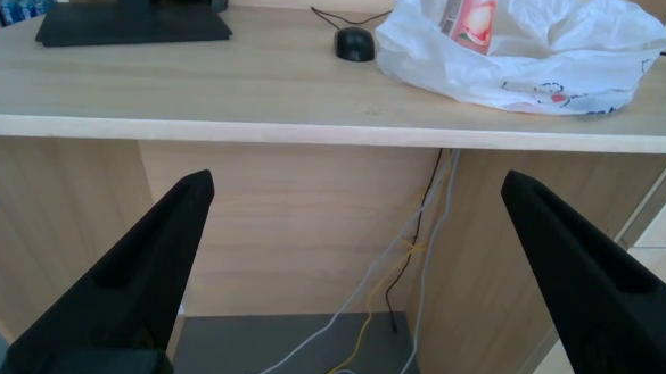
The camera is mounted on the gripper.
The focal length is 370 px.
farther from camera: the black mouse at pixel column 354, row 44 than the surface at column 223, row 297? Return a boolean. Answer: False
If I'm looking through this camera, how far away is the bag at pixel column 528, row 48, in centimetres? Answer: 49.1 cm.
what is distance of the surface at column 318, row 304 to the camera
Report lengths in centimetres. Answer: 123.5 cm.
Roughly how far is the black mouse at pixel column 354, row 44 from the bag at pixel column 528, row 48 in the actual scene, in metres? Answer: 0.229 m.
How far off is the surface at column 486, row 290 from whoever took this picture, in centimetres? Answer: 76.4 cm.
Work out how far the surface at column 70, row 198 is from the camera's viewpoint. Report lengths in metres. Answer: 0.610 m.
